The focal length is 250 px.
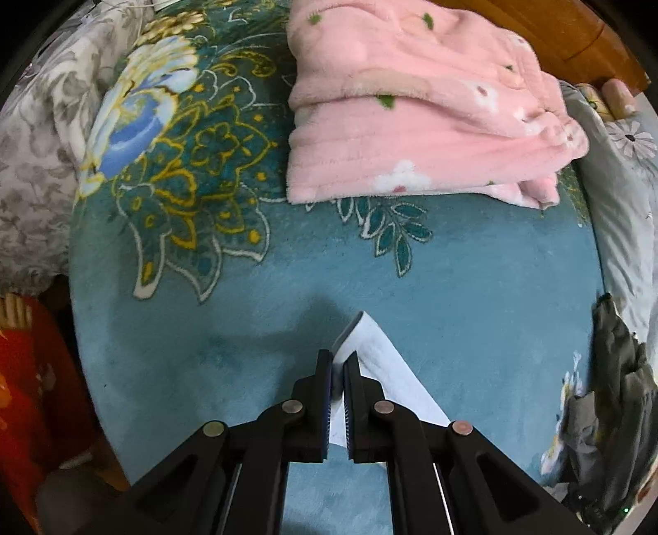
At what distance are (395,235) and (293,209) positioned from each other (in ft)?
0.21

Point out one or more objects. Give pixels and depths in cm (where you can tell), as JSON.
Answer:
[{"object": "grey floral bedcover", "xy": [36, 136]}, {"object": "pale blue T-shirt", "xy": [387, 371], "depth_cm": 11.3}, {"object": "folded pink fleece garment", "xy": [412, 123]}, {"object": "dark grey garment", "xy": [610, 392]}, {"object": "teal blanket", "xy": [474, 288], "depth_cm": 16.0}]

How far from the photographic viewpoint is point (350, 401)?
0.250ft

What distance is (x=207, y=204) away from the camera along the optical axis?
0.13 metres

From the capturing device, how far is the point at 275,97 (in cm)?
15.7

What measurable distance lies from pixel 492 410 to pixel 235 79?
1.097 ft

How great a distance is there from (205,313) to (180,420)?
2.59 inches

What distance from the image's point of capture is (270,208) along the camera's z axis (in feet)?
0.46

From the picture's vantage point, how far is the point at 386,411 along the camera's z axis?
0.216 ft

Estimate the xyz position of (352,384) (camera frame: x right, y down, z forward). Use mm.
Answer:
(9, 42, 84)

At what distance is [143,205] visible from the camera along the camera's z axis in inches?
4.93

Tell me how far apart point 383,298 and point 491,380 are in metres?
0.11

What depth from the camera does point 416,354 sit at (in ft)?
0.46

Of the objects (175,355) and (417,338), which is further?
(417,338)

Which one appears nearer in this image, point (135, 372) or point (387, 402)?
point (387, 402)

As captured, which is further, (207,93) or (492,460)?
(207,93)

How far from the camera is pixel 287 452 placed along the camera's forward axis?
0.179ft

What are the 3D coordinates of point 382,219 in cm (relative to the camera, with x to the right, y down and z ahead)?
(3.3, -3.0, 15.3)
